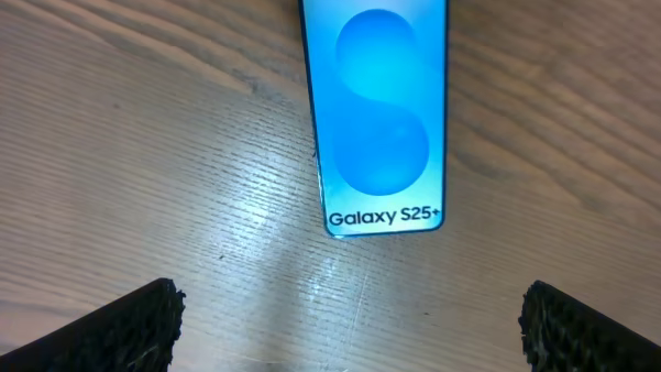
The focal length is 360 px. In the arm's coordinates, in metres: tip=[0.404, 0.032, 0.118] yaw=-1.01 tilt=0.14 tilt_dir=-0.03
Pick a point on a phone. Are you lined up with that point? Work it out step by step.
Phone: at (374, 97)
Spot straight below the gripper: (336, 164)
Offset right in the picture ≈ 0.021 m
Offset up in the picture ≈ 0.039 m
Picture right, in the arm's axes = (cos(yaw), sin(yaw)) = (cos(-1.01), sin(-1.01)) = (0.532, -0.847)
Picture up, in the arm's axes = (-sin(yaw), cos(yaw)) = (0.847, 0.532)
Move = offset right × picture right + offset up × picture up = 0.021 × (0.532, -0.847) + 0.039 × (0.847, 0.532) = (0.044, 0.003) m
New position = tip + move = (0.404, 0.032) + (0.044, 0.003) = (0.448, 0.035) m
Distance to move = √(0.044² + 0.003²) = 0.044 m
Lined up (within 0.02 m)? 0.044 ≥ 0.02, so no
